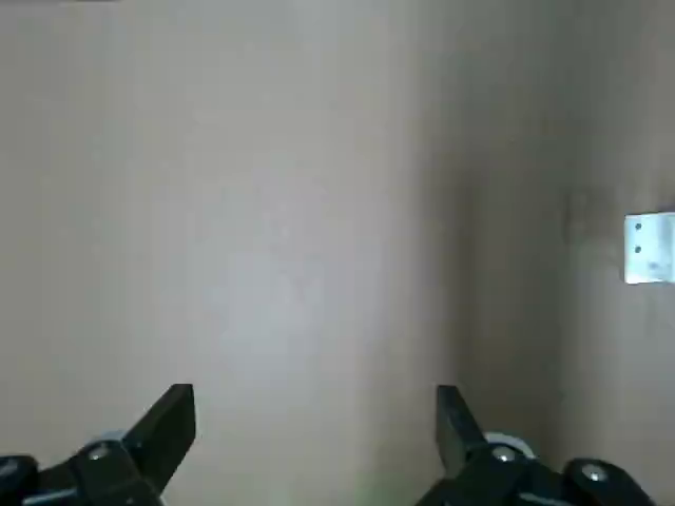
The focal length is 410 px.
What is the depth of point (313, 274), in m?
0.615
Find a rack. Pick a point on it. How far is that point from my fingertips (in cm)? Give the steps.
Where the fingertips would meet: at (317, 391), depth ≈ 15.6 cm
Rack: at (651, 248), depth ≈ 58.3 cm
Forward = object depth - fingertip depth = 58.3 - 15.6 = 42.7 cm
Right of the fingertips ≈ 45.7 cm
Down from the fingertips ≈ -6.6 cm
Distance = √(forward² + right² + down²) = √(42.7² + 45.7² + (-6.6)²) = 62.9 cm
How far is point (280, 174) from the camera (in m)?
0.593
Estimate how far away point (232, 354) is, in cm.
64.2
